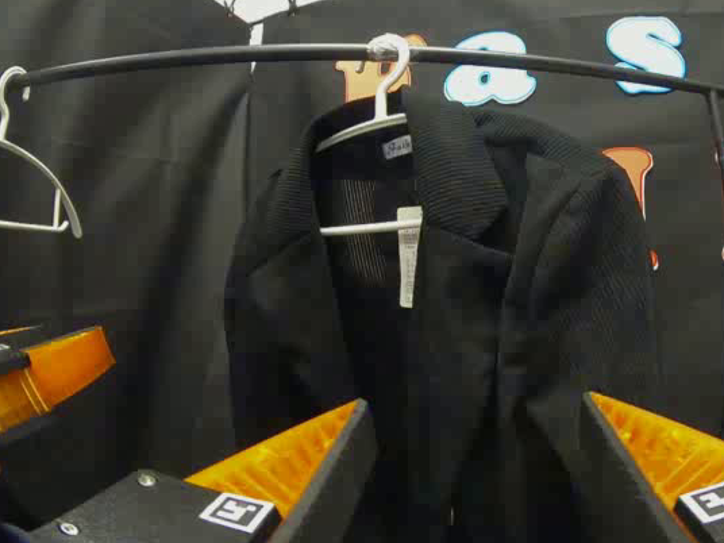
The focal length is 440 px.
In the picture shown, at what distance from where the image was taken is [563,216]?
226 millimetres

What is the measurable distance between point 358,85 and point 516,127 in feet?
3.168

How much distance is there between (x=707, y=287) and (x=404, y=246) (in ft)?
2.492

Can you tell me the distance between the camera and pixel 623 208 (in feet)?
0.702

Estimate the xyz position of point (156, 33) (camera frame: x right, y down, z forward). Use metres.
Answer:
(-0.641, -0.703, 0.955)

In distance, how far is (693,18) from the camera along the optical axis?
61.4 centimetres

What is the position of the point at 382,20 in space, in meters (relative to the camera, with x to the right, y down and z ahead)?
(0.024, -0.815, 1.062)

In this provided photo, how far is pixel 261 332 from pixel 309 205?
13.8 centimetres

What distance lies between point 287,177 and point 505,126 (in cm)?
19.3

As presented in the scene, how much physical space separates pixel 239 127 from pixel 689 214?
1270 millimetres

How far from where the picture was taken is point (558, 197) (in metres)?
0.231

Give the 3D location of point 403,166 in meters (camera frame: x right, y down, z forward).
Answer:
(0.034, -0.101, 0.357)

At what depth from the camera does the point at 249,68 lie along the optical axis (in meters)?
1.276

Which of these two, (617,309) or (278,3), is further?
(278,3)

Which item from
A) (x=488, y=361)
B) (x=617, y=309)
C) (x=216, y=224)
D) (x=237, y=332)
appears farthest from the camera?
(x=216, y=224)

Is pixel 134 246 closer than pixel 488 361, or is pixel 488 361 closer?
pixel 488 361

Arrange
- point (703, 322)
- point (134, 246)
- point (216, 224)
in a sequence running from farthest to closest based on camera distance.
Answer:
point (216, 224) > point (134, 246) > point (703, 322)

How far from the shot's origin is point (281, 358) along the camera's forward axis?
0.383 m

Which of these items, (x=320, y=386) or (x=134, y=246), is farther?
(x=134, y=246)

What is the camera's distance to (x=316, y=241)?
1.214ft

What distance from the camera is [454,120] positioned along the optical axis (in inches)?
11.37

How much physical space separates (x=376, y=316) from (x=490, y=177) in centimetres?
17.4

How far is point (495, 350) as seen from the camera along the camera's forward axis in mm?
265
